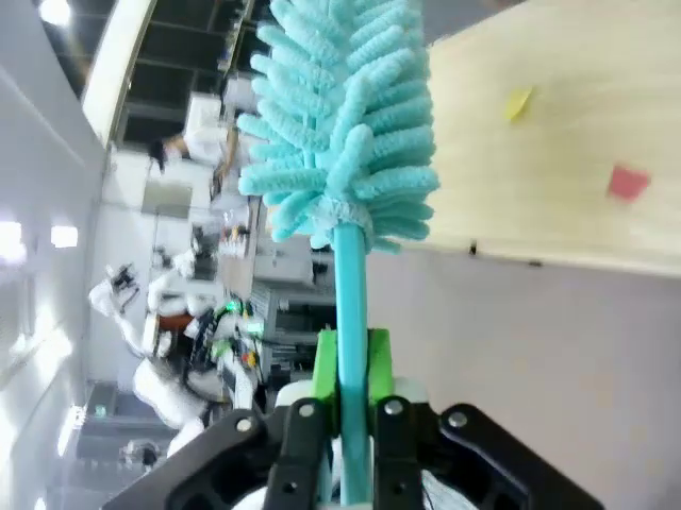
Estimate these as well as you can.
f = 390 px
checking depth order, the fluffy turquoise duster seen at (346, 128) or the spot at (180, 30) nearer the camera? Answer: The fluffy turquoise duster seen at (346, 128) sits closer.
